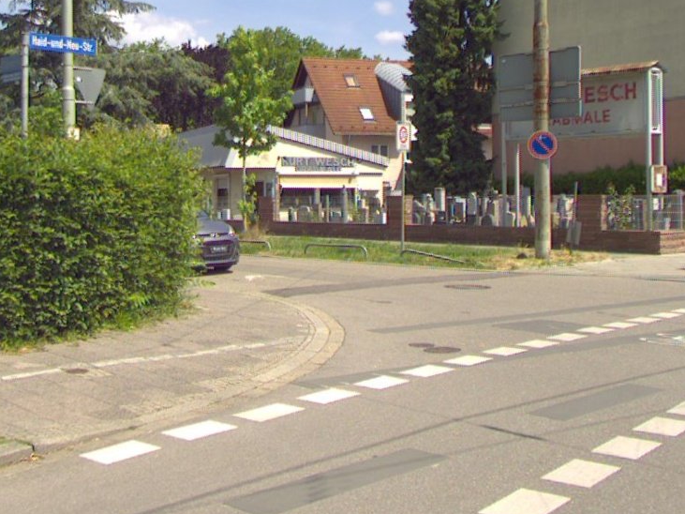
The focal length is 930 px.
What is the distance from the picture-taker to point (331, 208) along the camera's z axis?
3816 centimetres

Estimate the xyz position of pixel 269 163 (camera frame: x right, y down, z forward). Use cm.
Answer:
(-293, -353, 3688)

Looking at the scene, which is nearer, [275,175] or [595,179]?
[275,175]

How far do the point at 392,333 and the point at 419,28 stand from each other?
36.3 meters

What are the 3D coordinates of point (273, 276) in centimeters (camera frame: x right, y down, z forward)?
(-127, 32, 1668)

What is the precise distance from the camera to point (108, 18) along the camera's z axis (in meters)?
71.2

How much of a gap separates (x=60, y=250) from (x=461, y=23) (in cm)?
3877

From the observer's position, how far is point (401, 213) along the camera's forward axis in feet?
95.9

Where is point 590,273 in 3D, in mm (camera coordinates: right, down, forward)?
(4511, 260, 18639)

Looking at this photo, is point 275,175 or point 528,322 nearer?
point 528,322

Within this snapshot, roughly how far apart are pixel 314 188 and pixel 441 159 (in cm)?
863

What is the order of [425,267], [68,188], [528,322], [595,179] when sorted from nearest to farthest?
[68,188] → [528,322] → [425,267] → [595,179]

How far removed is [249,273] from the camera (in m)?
17.1

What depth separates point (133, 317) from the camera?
9.83 meters

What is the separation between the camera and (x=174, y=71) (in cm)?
7271

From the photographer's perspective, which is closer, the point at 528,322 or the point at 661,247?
the point at 528,322

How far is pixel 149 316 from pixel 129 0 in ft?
232

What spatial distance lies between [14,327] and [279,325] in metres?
3.13

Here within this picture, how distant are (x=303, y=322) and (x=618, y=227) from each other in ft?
52.4

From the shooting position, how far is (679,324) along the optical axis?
459 inches

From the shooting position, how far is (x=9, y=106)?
65.1 m

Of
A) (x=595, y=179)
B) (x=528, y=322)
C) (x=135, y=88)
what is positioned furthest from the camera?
(x=135, y=88)

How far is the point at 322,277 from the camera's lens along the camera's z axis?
16702 millimetres
